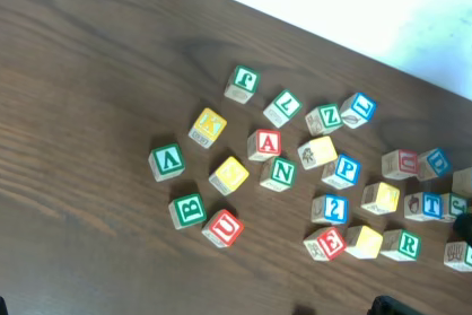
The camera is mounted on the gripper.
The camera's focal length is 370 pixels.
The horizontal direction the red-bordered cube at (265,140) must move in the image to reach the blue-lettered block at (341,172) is right.
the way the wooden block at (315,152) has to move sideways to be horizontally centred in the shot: left.
